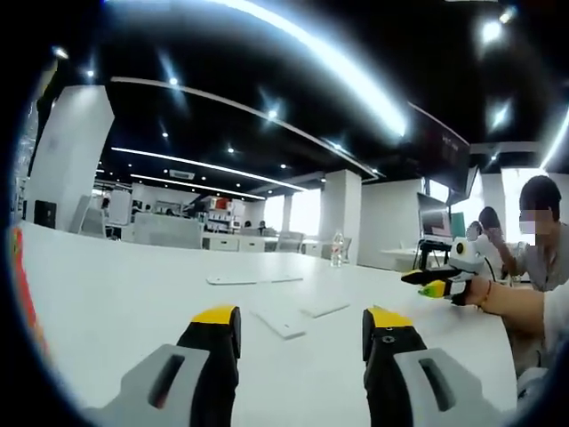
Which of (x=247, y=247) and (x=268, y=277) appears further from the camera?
(x=247, y=247)

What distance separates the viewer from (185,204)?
18.925ft

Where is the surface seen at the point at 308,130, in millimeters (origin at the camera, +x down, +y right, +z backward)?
(-1645, 191, -3191)

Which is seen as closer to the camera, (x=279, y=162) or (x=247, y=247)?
(x=247, y=247)

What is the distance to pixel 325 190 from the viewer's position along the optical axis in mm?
4889

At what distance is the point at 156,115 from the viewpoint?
7.916 ft

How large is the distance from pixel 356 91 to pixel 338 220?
2973 mm

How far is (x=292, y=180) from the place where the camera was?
575.5cm

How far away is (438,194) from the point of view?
11.584ft

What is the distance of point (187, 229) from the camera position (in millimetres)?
1023

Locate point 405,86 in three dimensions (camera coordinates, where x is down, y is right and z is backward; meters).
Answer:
(-1.756, 1.430, -1.707)

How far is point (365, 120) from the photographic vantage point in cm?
271.2

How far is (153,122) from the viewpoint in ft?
8.452

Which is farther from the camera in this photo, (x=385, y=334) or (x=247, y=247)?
(x=247, y=247)

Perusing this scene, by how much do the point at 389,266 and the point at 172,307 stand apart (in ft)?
16.599

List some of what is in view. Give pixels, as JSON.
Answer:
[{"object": "broad white table", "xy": [106, 302]}]

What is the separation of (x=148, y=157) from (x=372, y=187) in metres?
6.681

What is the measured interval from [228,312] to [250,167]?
17.378ft
